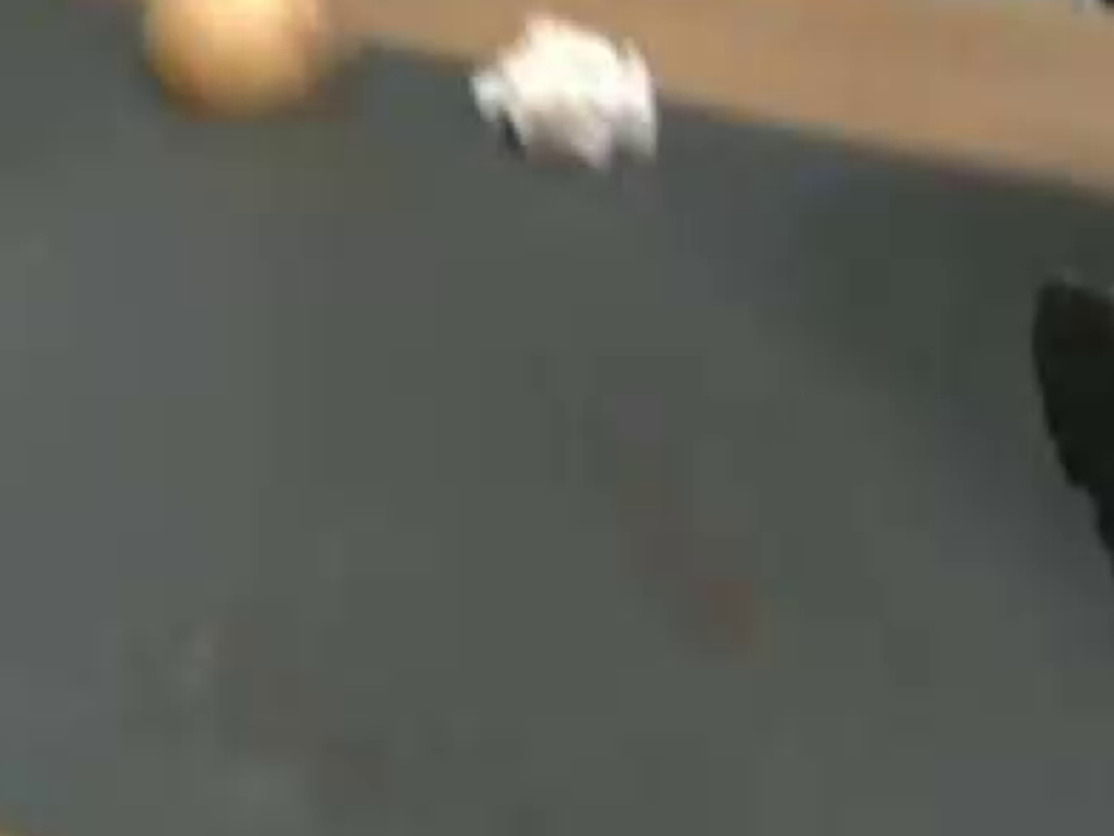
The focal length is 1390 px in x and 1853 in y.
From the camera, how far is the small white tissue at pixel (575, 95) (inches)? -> 20.8
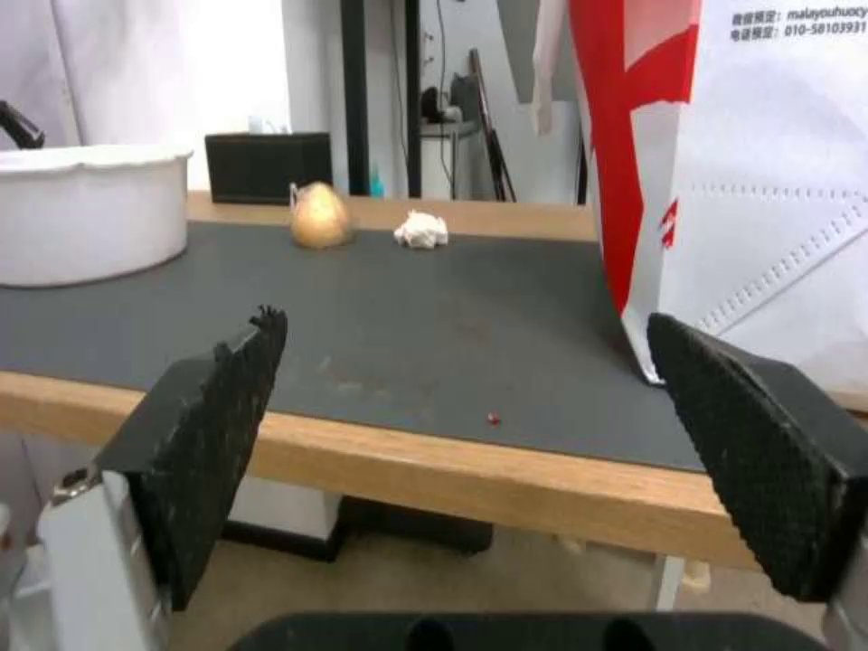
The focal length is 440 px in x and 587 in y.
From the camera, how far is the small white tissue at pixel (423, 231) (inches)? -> 22.1
